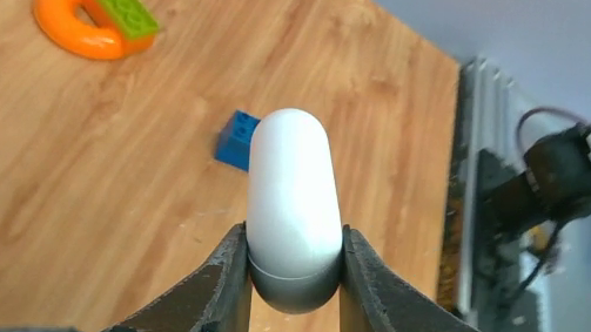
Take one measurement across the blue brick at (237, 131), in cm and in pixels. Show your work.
Physical size: about 4.9 cm
Edge pixels: (230, 165), (242, 112)
Size in the image = sqrt((242 - 230)^2 + (165 - 112)^2) = 54 px
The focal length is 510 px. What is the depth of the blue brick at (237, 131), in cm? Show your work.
Depth = focal length * physical size / size in the image = 510 * 4.9 / 54 = 46.3 cm
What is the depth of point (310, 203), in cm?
12.3
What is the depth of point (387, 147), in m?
0.593
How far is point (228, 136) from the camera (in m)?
0.442
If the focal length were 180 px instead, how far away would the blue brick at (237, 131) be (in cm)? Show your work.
Depth = focal length * physical size / size in the image = 180 * 4.9 / 54 = 16.3 cm
